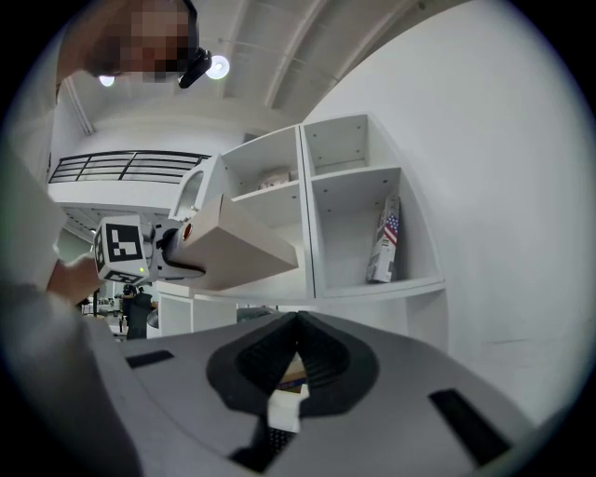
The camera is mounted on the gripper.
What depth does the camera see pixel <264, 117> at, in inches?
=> Maybe 129 in.
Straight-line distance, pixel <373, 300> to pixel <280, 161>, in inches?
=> Around 28 in, point to point.
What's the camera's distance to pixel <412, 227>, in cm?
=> 31 cm, roughly.
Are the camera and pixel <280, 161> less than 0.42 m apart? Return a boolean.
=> False
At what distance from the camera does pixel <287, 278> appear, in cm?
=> That's 55 cm.
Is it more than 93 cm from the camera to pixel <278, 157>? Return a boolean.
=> False
